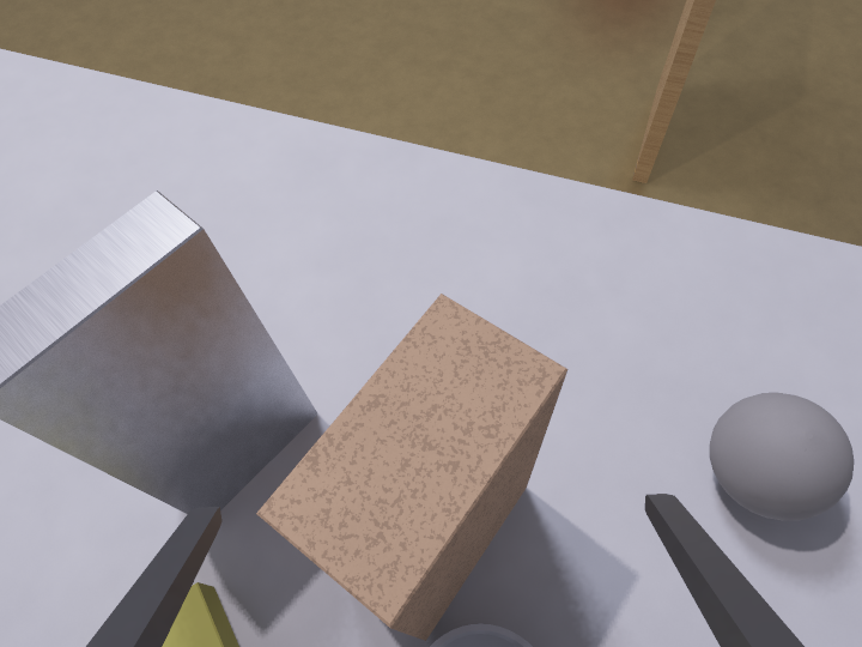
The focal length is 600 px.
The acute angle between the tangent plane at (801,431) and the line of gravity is 83 deg.
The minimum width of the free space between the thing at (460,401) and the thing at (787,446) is 10 cm.
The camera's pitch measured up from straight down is 29 deg.
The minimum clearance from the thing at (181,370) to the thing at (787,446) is 23 cm.
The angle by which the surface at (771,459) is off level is 37 deg.
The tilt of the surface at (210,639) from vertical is 89 deg.
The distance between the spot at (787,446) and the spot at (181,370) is 28 cm.
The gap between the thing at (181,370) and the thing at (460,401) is 8 cm.
